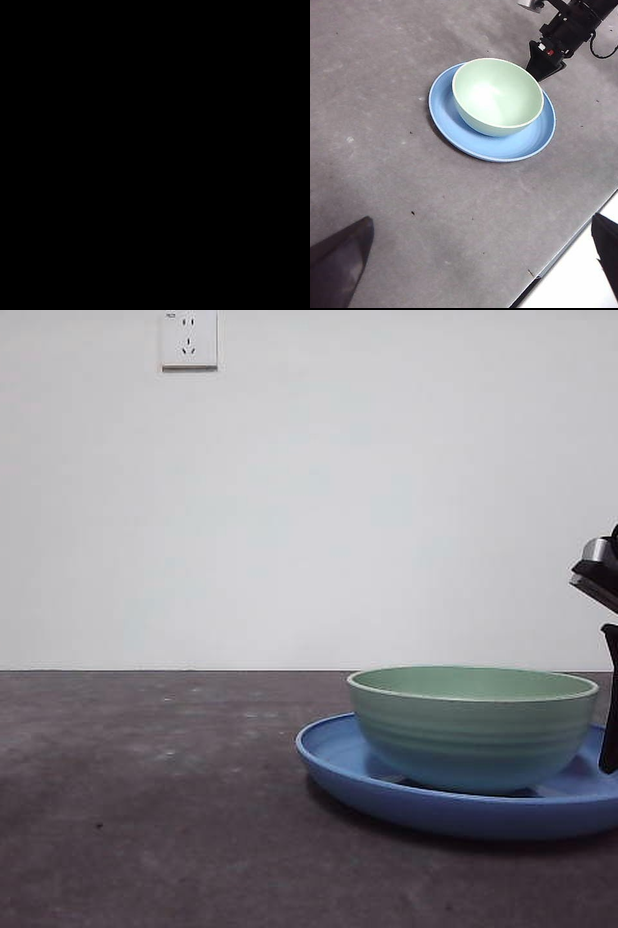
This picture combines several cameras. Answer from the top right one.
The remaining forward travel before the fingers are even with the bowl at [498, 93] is 382 mm.
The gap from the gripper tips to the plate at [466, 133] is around 319 mm.
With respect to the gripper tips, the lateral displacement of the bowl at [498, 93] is 22 mm right.
